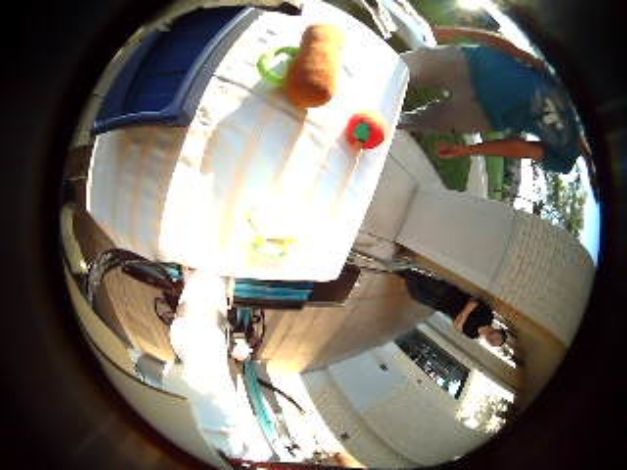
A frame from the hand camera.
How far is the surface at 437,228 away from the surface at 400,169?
around 74.9 centimeters
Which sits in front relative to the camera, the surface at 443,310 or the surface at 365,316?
the surface at 443,310
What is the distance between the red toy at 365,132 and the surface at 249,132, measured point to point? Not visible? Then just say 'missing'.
around 19.6 centimeters
